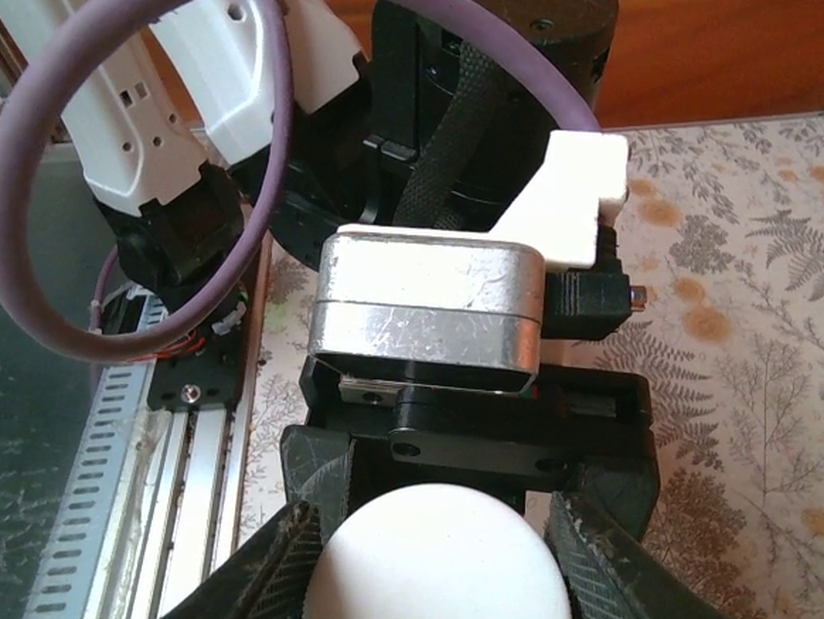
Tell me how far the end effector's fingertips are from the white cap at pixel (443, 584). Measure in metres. 0.018
